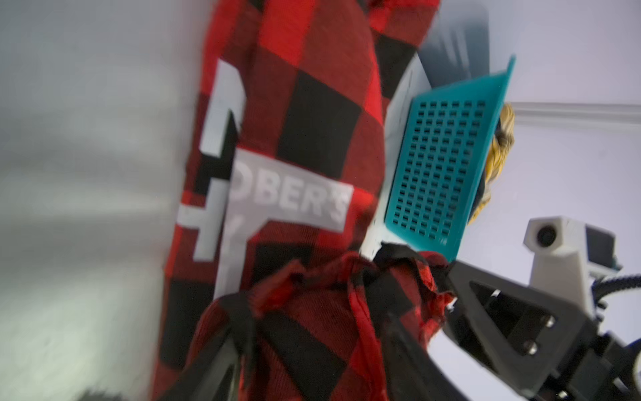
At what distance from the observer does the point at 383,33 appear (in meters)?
0.158

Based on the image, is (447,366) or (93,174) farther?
(447,366)

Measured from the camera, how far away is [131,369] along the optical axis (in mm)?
103

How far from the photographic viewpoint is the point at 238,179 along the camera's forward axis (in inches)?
3.90

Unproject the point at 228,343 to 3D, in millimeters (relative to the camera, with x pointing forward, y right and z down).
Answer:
(77, -30, 47)

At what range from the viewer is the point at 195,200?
9.8cm

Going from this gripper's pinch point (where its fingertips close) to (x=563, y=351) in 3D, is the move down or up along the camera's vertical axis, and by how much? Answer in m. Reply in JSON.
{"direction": "down", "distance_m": 0.043}

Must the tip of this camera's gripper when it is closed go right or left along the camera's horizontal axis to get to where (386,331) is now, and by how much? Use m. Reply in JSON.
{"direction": "right", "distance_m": 0.028}

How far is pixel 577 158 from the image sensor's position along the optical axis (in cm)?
45.6

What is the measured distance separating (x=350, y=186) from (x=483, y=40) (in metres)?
0.334

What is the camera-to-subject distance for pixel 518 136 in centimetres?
50.7

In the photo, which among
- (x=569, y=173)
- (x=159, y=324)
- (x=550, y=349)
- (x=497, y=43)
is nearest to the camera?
(x=159, y=324)

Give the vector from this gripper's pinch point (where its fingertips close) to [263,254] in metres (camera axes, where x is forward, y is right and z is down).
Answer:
(0.020, -0.026, -0.024)

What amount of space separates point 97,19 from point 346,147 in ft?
0.334

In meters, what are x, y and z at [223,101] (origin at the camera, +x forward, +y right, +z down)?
(0.095, -0.039, -0.038)

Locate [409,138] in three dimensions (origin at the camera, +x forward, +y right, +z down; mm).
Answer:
(323, 134, -79)

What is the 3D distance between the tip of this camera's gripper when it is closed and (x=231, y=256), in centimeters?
4.8

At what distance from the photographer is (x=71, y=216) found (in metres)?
0.076

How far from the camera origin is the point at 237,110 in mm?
97

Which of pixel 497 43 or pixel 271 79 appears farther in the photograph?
pixel 497 43

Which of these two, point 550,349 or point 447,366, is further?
point 447,366

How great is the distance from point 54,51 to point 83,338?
9.3cm

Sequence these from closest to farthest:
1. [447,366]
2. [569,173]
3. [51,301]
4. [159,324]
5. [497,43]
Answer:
[51,301], [159,324], [497,43], [569,173], [447,366]

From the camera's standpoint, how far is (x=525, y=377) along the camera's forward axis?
0.147 meters

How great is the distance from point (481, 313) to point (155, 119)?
0.747ft

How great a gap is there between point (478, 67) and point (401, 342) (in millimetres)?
456

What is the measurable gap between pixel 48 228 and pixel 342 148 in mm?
116
